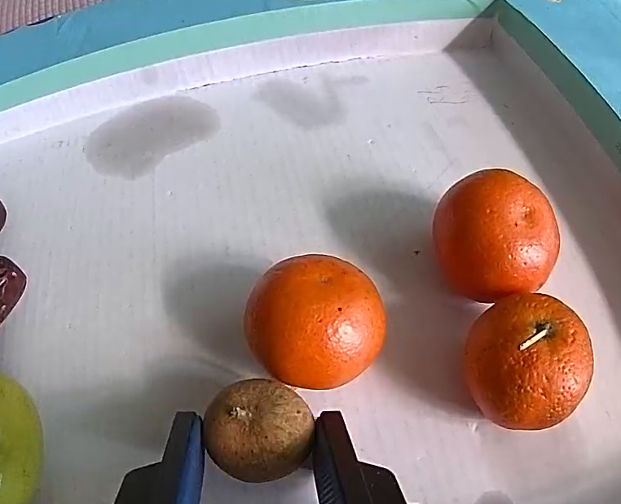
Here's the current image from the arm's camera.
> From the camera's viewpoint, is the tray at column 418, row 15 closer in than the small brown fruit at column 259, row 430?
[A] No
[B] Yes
[A]
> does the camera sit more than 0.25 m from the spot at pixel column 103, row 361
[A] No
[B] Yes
[A]
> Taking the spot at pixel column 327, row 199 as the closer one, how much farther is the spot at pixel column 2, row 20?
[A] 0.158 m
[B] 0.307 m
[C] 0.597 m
[A]
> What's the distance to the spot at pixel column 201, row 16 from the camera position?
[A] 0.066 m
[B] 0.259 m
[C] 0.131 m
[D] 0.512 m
[B]
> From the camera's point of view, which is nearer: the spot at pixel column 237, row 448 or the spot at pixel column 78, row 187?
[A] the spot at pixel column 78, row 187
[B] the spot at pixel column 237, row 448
[B]
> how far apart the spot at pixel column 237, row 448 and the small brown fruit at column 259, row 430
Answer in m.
0.007 m
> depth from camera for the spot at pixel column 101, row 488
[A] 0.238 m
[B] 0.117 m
[B]
